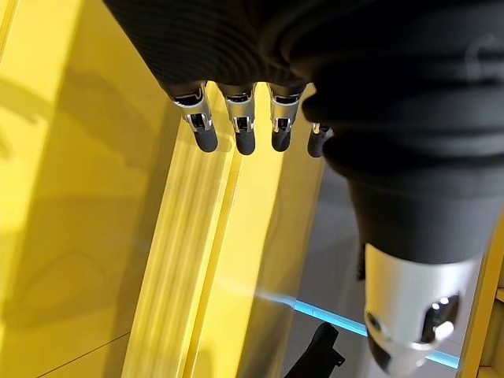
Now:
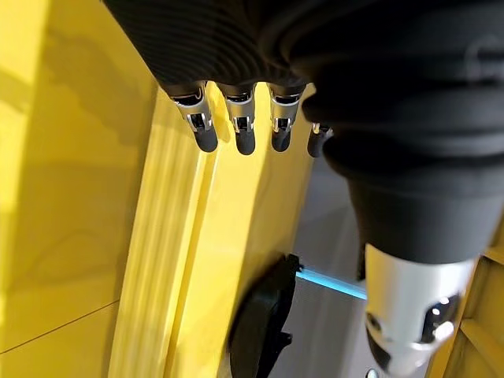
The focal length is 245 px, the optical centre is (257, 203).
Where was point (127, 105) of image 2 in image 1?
[140, 139]
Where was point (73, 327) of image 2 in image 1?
[68, 366]
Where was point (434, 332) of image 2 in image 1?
on the gripper
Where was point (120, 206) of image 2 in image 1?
[126, 238]
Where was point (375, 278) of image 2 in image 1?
on the gripper
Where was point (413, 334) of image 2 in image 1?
on the gripper
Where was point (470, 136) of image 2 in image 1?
on the gripper
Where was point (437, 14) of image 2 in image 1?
on the gripper
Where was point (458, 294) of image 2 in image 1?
on the gripper
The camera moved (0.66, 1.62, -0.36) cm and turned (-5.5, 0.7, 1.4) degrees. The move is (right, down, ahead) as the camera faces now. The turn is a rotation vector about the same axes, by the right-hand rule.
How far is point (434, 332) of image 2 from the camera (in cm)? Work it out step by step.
Match in image 1: it moves with the camera, so can't triangulate
Estimated depth ≈ 6.2 cm
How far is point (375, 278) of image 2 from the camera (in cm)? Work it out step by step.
Match in image 1: it moves with the camera, so can't triangulate
Estimated depth ≈ 6.4 cm
